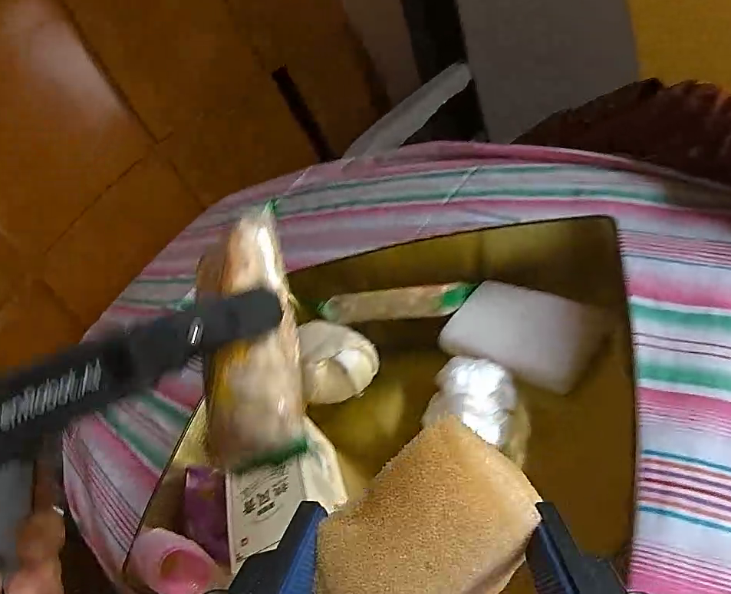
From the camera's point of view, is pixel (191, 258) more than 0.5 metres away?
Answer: yes
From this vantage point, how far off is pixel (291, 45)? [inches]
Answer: Around 47.7 inches.
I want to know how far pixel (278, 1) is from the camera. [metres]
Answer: Roughly 1.154 metres.
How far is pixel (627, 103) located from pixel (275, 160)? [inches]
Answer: Around 36.4 inches.
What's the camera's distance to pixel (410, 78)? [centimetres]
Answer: Maybe 140.8 centimetres.
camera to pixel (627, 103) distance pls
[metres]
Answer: I'd say 0.497 metres.
